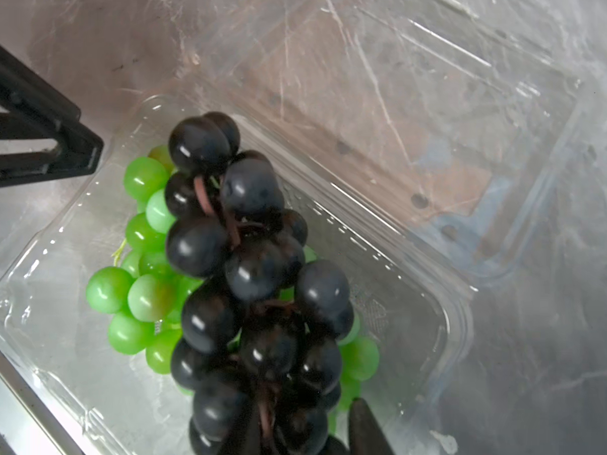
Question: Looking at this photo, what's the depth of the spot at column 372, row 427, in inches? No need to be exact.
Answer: ~3 in

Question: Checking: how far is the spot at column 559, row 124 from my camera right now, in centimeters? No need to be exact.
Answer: ~18 cm

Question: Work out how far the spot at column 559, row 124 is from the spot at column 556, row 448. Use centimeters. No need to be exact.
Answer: ~15 cm

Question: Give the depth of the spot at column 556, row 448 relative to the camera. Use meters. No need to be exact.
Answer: ~0.16 m

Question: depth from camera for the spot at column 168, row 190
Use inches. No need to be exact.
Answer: ~5 in

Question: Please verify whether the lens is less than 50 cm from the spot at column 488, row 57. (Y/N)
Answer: Y

